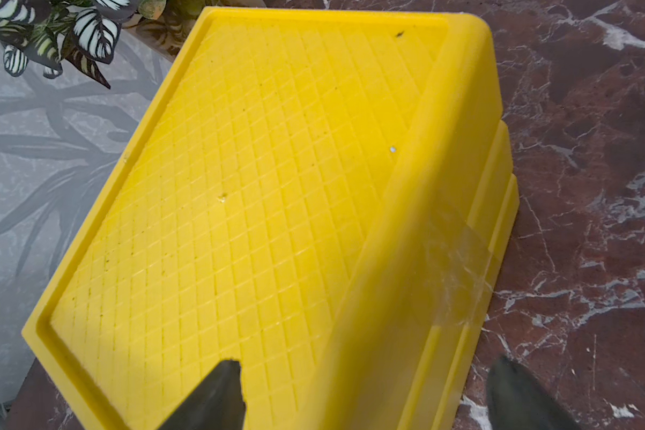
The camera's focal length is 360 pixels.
Depth of the yellow plastic drawer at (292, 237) from the viewer? (Unit: metres) Roughly is fine.
0.14
Is the yellow plastic drawer within 0.013 m of the gripper's line of approach?
No.
